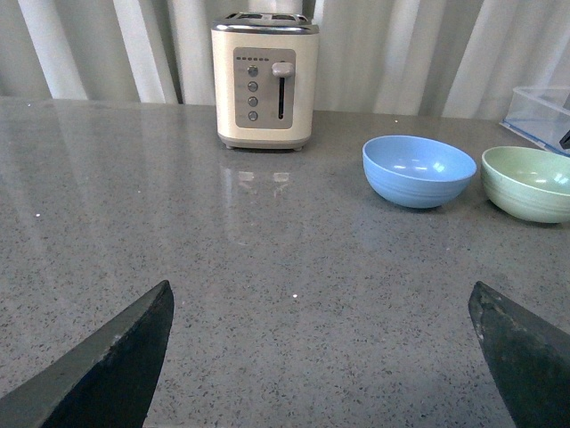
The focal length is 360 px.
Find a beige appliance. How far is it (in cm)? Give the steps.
Location: (264, 51)
Opposite edges: (214, 79), (314, 81)
Size in the image = √((314 − 214)² + (81 − 79)²) = 100 px
Physical size ≈ 14.2 cm
Depth = focal length × physical size ÷ size in the image = 360 × 14.2 ÷ 100 = 51.1 cm
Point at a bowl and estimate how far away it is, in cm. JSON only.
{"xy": [440, 173], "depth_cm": 46.4}
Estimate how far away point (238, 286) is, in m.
0.31
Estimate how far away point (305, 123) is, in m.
0.54
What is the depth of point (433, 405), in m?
0.23
